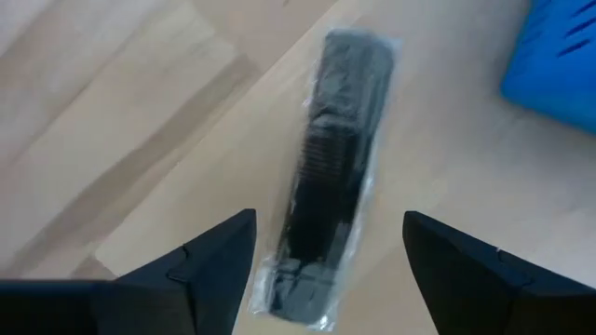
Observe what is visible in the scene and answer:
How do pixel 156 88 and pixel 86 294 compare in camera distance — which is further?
pixel 156 88

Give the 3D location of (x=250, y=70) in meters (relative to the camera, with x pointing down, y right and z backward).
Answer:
(-0.041, -0.021, -0.125)

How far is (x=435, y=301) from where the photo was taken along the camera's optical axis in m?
0.085

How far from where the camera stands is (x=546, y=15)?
4.59 inches

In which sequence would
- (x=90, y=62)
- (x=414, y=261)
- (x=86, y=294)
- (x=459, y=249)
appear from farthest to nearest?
(x=90, y=62) → (x=414, y=261) → (x=459, y=249) → (x=86, y=294)

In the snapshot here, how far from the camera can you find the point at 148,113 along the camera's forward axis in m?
0.123

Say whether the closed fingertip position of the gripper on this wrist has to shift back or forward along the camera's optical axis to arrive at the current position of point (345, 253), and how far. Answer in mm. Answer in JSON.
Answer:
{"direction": "forward", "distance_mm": 24}

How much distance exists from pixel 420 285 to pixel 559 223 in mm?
98

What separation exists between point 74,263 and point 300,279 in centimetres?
9.5

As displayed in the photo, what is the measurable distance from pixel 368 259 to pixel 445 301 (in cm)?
5.6

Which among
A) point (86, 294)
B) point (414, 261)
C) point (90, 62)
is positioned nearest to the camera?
point (86, 294)

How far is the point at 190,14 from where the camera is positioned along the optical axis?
0.121 metres

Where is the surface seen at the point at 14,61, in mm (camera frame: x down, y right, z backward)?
(-43, -112, -117)

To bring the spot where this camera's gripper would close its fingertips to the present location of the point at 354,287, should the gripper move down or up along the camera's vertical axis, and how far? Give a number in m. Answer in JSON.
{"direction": "down", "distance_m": 0.033}

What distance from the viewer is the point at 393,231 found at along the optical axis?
135 millimetres

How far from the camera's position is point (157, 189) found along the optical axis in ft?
0.411

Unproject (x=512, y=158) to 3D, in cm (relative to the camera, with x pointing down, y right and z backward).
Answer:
(-0.5, 9.7, -13.6)

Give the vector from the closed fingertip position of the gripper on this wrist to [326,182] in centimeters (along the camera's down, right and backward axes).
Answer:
(-1.4, 0.1, -2.1)

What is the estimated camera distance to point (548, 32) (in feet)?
0.367

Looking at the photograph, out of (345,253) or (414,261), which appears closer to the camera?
(414,261)

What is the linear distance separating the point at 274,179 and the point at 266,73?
0.044 metres

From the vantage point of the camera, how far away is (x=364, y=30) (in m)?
0.127

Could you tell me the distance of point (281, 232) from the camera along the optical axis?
0.429 feet

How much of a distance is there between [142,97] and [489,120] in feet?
0.492

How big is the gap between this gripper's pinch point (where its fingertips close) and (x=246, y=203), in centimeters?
3.9

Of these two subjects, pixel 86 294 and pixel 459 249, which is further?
pixel 459 249
